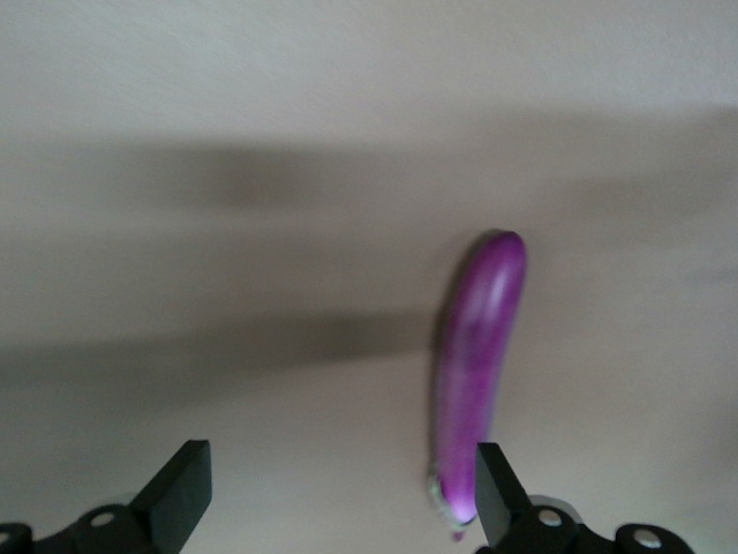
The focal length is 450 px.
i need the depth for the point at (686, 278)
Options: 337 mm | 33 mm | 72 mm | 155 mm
337 mm
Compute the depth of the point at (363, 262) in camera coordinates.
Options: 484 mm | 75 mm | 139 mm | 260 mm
260 mm
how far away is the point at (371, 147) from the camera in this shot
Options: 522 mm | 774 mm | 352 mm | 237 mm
237 mm
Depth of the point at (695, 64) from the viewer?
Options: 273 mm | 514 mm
273 mm
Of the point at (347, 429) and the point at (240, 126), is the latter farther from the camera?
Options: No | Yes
No
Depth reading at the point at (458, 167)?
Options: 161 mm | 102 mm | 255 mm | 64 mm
255 mm
